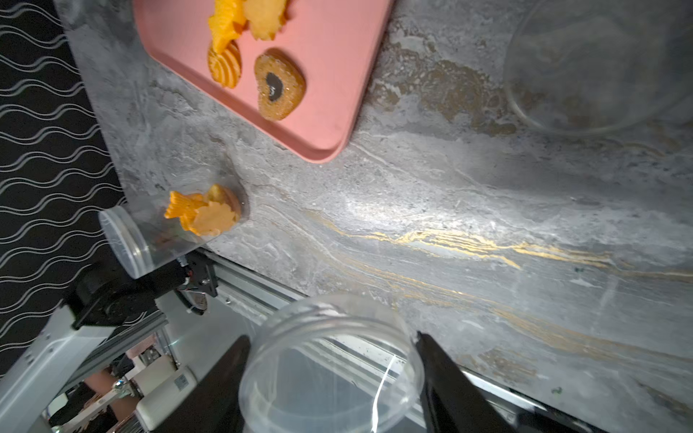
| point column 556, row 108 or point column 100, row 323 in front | point column 556, row 108 |
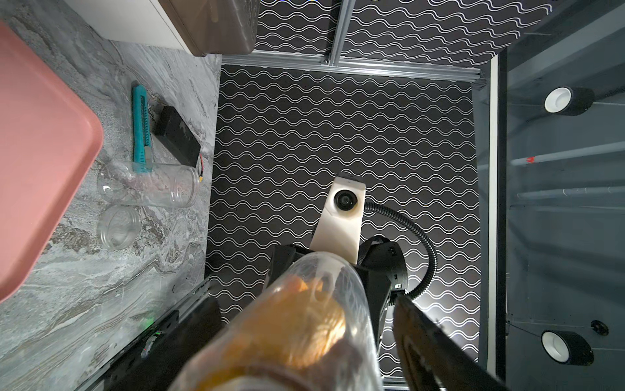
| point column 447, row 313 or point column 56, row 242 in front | point column 56, row 242 |
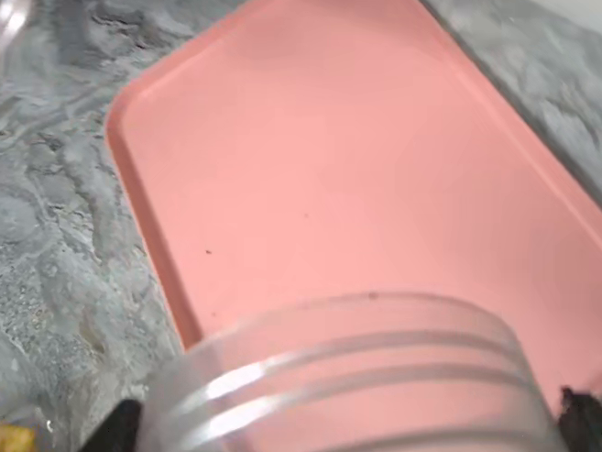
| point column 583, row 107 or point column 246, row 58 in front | point column 583, row 107 |
